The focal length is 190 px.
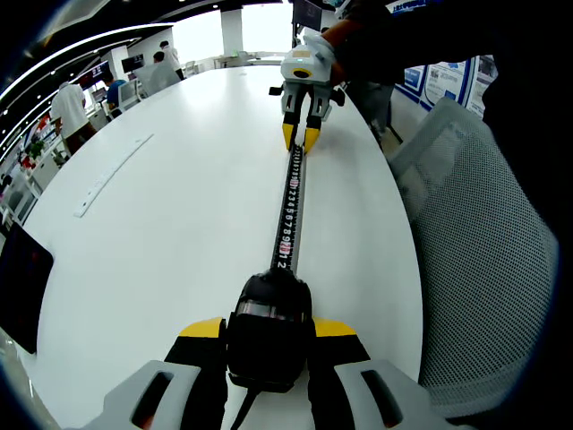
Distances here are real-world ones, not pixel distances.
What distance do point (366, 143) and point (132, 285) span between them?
0.484 meters

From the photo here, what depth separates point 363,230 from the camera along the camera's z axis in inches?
8.79

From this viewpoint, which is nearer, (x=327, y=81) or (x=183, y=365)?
(x=183, y=365)

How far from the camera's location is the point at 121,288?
6.63 inches

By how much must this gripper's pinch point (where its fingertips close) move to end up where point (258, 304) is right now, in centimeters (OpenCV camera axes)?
(-1.3, -1.8, -2.5)

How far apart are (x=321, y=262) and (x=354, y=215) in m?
0.085

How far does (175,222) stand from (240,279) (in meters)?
0.120

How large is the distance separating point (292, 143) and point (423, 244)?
10.75 inches

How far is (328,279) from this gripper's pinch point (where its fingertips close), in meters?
0.088

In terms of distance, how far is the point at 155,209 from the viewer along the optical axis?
24.2 centimetres

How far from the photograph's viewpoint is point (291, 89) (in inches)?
10.48

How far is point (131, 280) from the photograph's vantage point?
0.176m

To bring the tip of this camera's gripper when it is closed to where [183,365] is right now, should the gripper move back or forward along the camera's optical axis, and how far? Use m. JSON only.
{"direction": "back", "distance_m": 0.063}

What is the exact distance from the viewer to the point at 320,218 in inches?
9.19

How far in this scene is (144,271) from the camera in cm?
18.5

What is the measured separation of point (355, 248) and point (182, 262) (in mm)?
202

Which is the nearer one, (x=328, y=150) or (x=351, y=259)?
(x=351, y=259)

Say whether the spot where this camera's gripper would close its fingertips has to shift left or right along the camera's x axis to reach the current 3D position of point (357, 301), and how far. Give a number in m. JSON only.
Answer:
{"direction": "right", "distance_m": 0.081}

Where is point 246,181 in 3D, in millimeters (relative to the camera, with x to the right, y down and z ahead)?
(-44, -63, 271)

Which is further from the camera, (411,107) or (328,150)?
(411,107)

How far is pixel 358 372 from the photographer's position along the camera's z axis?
49 mm

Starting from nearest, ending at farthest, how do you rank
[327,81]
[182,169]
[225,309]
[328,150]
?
[225,309]
[327,81]
[182,169]
[328,150]

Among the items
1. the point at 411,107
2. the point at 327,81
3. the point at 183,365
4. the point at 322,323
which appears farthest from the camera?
the point at 411,107

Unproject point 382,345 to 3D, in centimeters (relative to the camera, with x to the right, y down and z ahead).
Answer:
(10.9, 12.4, 14.2)

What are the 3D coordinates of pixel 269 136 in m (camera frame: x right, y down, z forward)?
(-0.013, -0.176, 0.352)

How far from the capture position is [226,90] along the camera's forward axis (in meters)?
0.614

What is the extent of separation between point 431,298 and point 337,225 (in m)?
0.168
